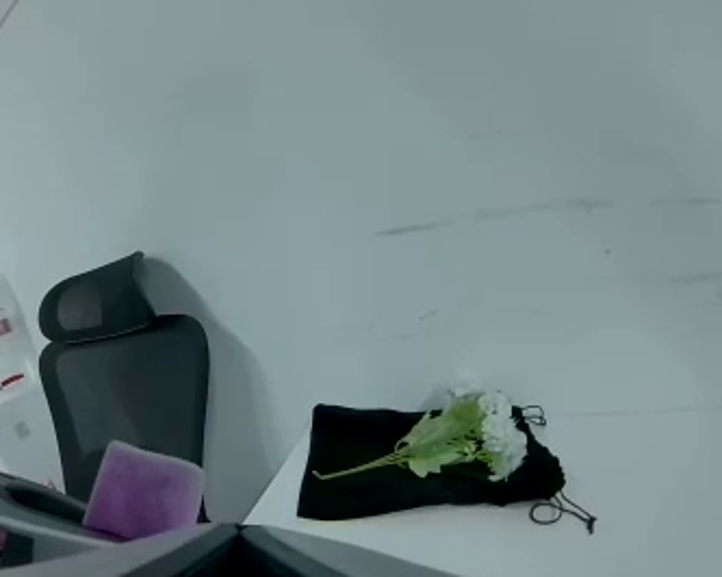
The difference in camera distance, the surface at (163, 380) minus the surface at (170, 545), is 0.478 m.
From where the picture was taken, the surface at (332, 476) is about 0.398 m away.
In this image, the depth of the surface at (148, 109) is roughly 0.551 m.
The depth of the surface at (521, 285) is 0.492 m.
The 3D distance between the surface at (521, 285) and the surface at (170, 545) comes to 0.519 m.
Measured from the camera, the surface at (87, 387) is 0.558 m away.
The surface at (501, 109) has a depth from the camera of 0.459 m.
